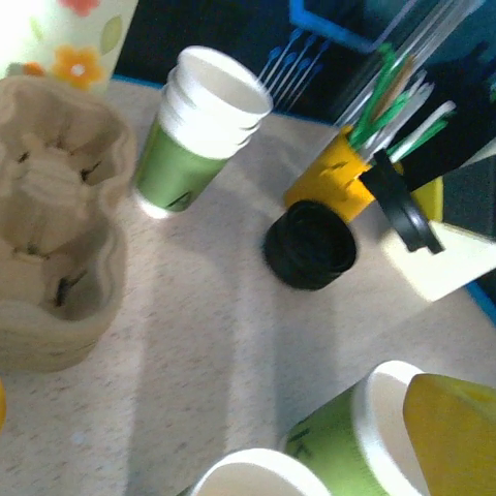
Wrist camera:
Pushing the cup from its right side in the image, would it travel toward the edge or the middle of the photo?
The middle
From the camera's view, which way should the gripper move to reach the cup: left or right?
Right
If the image centre were the origin and the x-axis pointed right, would the black lid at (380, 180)'s x value be negative or positive?
Positive
